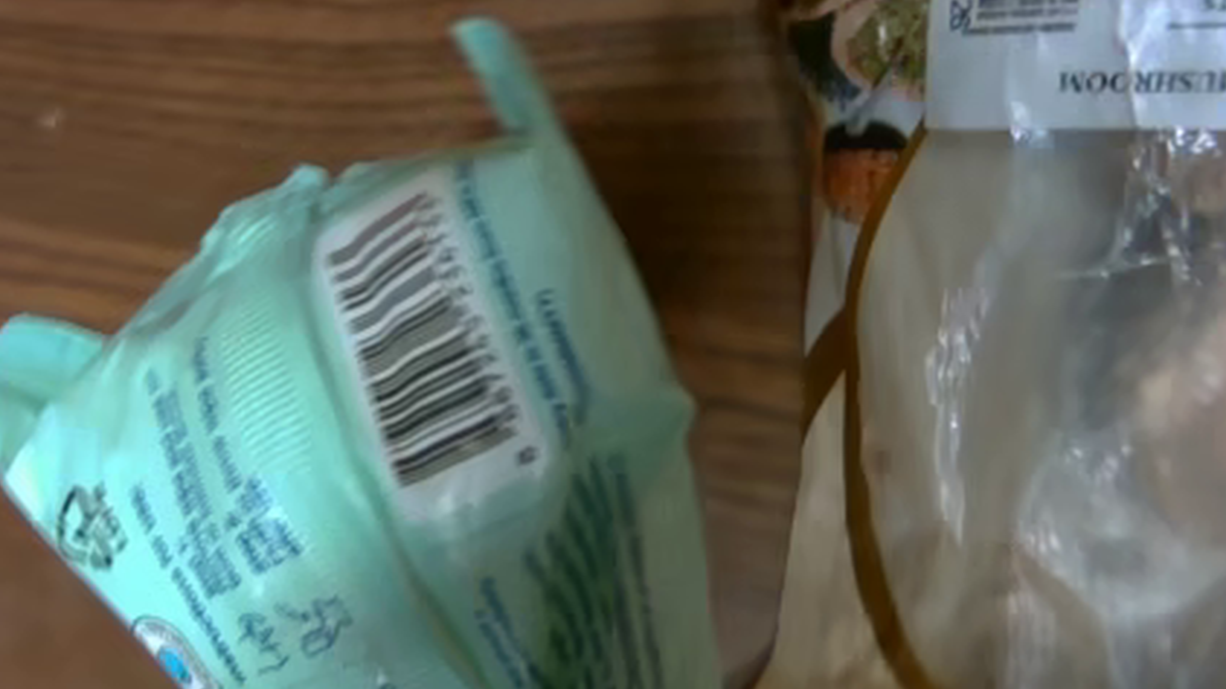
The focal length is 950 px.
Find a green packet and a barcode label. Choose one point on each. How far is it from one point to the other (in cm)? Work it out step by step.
Green packet: at (352, 469), depth: about 9.6 cm
Barcode label: at (443, 388), depth: about 9.4 cm
Difference across the image: about 1.3 cm
Depth difference = 9.6 - 9.4 = 0.2 cm
Distance = sqrt(difference across the image^2 + depth difference^2) = sqrt(1.3^2 + 0.2^2) = 1.3 cm
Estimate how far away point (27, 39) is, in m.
0.189
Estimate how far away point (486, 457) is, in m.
0.093
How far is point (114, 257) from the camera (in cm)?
20.0
